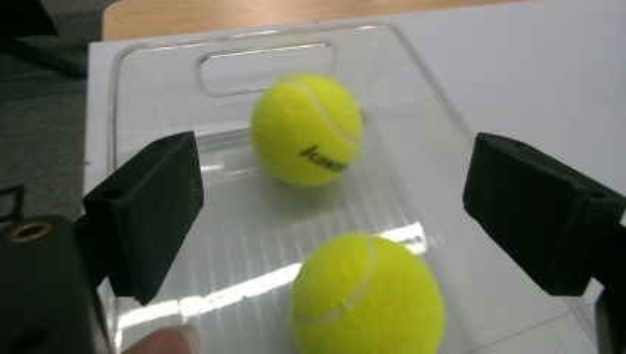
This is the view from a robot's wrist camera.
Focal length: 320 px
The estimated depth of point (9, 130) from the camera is one hundred centimetres.
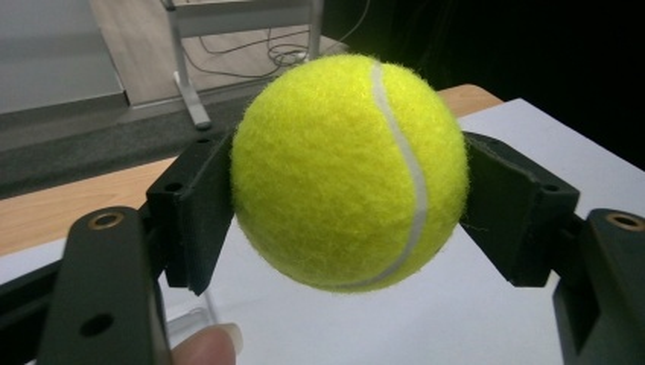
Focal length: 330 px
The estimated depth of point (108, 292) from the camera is five centimetres.
